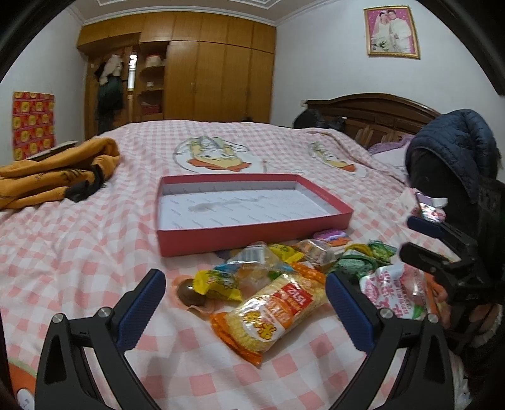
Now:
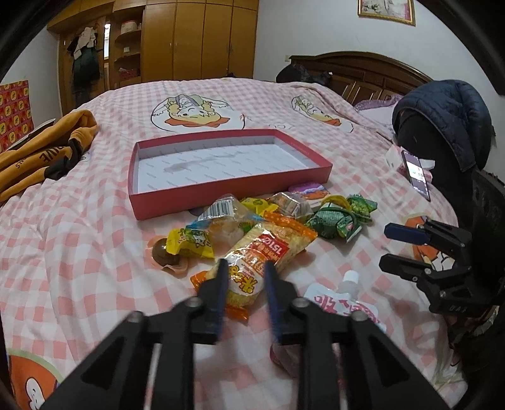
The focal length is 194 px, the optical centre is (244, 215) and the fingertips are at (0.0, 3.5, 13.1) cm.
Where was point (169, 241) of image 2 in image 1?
[197, 282]
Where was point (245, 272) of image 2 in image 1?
[266, 318]
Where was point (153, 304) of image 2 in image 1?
[177, 344]
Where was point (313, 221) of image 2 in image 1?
[335, 269]
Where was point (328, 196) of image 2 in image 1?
[350, 243]
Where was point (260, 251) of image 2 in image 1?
[283, 300]
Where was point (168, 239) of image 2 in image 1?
[195, 280]
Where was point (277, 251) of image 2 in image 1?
[300, 302]
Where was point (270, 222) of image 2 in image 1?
[297, 273]
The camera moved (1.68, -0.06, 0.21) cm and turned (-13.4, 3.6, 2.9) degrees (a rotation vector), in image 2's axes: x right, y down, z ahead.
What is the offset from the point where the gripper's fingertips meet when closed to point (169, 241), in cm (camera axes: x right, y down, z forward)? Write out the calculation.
Match in image 1: (197, 282)
Lens distortion: too large to triangulate
Depth by eye: about 15.6 cm
Right of the camera: about -6.3 cm
Down from the camera: about 2.2 cm
Offset = (right, down, depth) - fingertips = (-6.3, 2.2, 15.6) - (0.0, 3.5, 13.1) = (-6.3, -1.3, 2.5) cm
Would the fingertips close on that exact spot? no
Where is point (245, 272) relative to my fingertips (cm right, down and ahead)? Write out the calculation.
Match in image 1: (266, 318)
Lens distortion: too large to triangulate
Depth by eye: about 13.4 cm
Right of the camera = (x - centre x) * depth / focal length = (245 - 244) * 13.4 / 194 = 0.1 cm
Down from the camera = (y - centre y) * depth / focal length = (272 - 215) * 13.4 / 194 = 3.9 cm
Offset = (right, down, depth) - fingertips = (0.1, 3.9, 13.4) - (0.0, 3.5, 13.1) = (0.1, 0.4, 0.3) cm
Would the fingertips close on that exact spot? yes
